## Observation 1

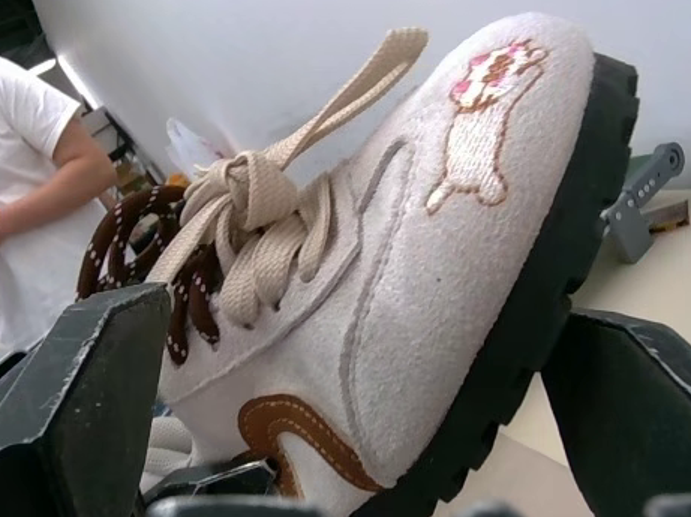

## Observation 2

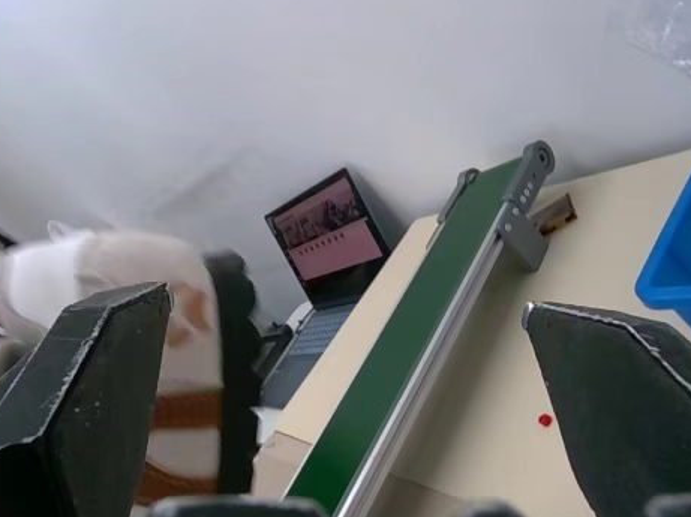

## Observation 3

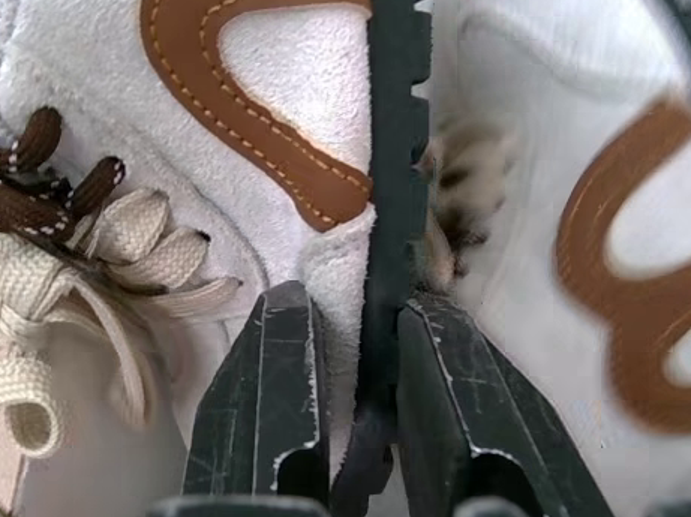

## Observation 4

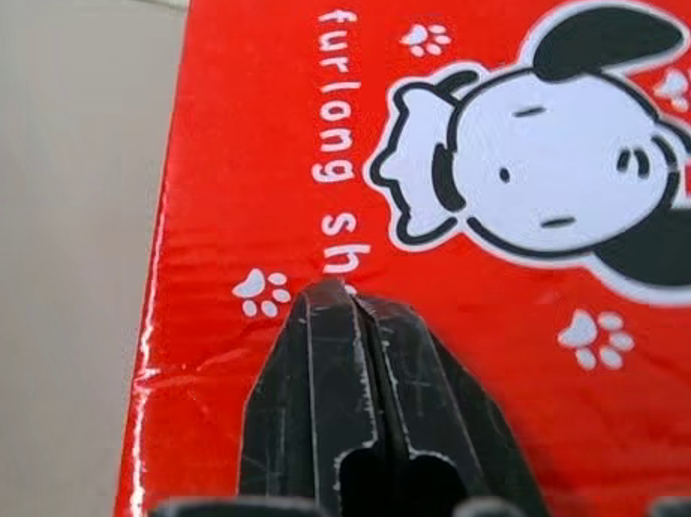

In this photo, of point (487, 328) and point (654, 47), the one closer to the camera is point (487, 328).
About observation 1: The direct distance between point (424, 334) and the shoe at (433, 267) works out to 0.010 meters.
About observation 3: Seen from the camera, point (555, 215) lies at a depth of 0.112 meters.
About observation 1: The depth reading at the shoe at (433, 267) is 0.091 meters.
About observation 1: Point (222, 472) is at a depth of 0.140 meters.
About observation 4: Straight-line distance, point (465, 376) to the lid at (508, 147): 0.063 meters.
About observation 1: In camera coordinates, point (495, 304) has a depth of 0.091 meters.
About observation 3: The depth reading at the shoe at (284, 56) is 0.089 meters.
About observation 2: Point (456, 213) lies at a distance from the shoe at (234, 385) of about 0.562 meters.
